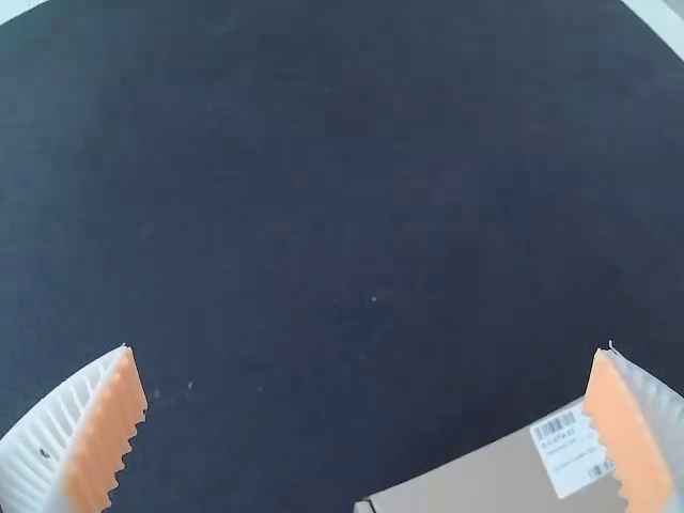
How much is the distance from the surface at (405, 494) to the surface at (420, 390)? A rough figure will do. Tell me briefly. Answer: Roughly 130mm in a straight line.
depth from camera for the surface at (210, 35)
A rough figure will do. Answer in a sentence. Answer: The camera is 574mm from the surface at (210, 35).
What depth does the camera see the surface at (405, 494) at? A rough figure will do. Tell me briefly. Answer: About 270mm.
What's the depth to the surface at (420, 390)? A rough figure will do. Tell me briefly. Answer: Depth: 397mm.
